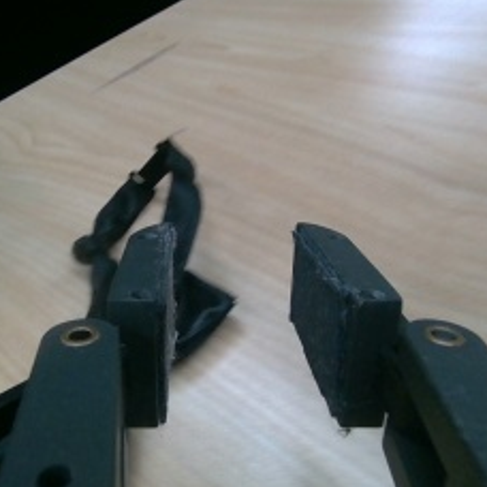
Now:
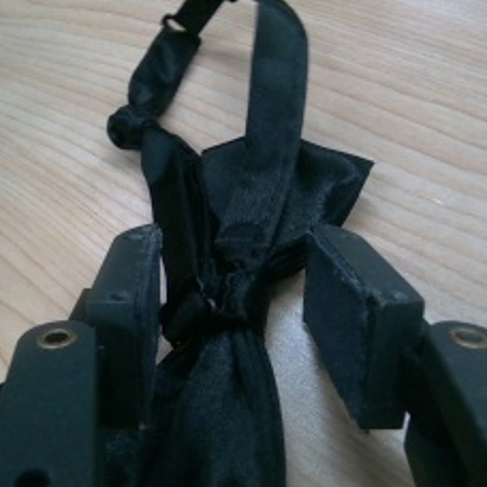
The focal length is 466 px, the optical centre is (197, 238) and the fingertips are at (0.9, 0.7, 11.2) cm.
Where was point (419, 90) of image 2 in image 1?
[281, 234]
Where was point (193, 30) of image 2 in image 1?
[150, 184]
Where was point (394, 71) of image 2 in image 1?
[266, 219]
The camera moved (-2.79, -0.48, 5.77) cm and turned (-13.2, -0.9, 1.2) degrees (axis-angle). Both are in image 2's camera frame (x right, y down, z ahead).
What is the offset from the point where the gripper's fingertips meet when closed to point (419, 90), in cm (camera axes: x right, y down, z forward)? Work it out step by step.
In image 1: (281, 234)
Lens distortion: small
Corrected for the turn = (281, 234) rotated by (13.2, 0.9, -1.2) degrees = (290, 122)
Shift in x = 290 - 419 = -129 px
Pixels from centre = 290 - 197 = 93 px
Depth = (focal length · move right - pixels from centre · move ahead) / shift = (466 · (-2.79) - 93 · 5.77) / (-129) = (-1300.14 - 536.61) / (-129) = -1836.75 / (-129) = 14.2 cm
Right of the camera = (x - centre x) · depth / focal length = (419 - 197) · 14.2 / 466 = 6.8 cm
Down from the camera = (y - centre y) · depth / focal length = (90 - 238) · 14.2 / 466 = -4.5 cm
From the fingertips = (right, down, depth) - fingertips = (6.8, -4.5, 14.2) - (0.9, 0.7, 11.2) = (5.9, -5.2, 3.0) cm
Is that point where the fingertips would close? no
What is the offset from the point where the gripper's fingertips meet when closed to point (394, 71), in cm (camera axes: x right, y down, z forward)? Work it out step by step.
In image 1: (266, 219)
Lens distortion: small
Corrected for the turn = (266, 219) rotated by (13.2, 0.9, -1.2) degrees = (275, 107)
Shift in x = 275 - 394 = -119 px
Pixels from centre = 275 - 197 = 78 px
Depth = (focal length · move right - pixels from centre · move ahead) / shift = (466 · (-2.79) - 78 · 5.77) / (-119) = (-1300.14 - 450.06) / (-119) = -1750.2 / (-119) = 14.7 cm
Right of the camera = (x - centre x) · depth / focal length = (394 - 197) · 14.7 / 466 = 6.2 cm
Down from the camera = (y - centre y) · depth / focal length = (71 - 238) · 14.7 / 466 = -5.3 cm
From the fingertips = (right, down, depth) - fingertips = (6.2, -5.3, 14.7) - (0.9, 0.7, 11.2) = (5.3, -6.0, 3.5) cm
Is that point where the fingertips would close? no
